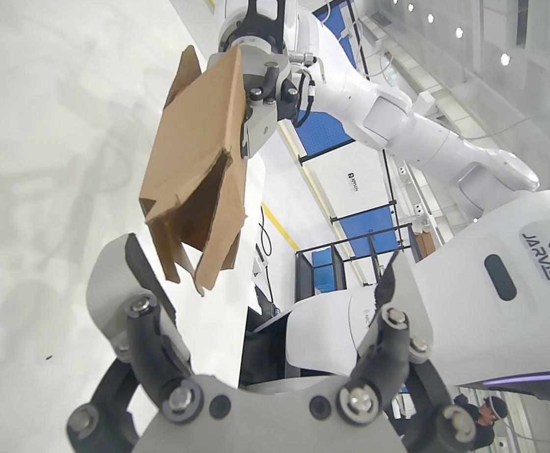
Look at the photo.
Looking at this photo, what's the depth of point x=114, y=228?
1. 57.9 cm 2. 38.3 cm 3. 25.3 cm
3
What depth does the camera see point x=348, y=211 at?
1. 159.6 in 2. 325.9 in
1
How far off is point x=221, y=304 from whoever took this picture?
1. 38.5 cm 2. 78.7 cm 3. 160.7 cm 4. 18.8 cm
1
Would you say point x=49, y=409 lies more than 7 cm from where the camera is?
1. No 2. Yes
2
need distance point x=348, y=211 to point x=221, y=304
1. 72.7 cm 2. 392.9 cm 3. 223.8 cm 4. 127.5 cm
2
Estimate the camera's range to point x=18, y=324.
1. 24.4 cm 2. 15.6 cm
2
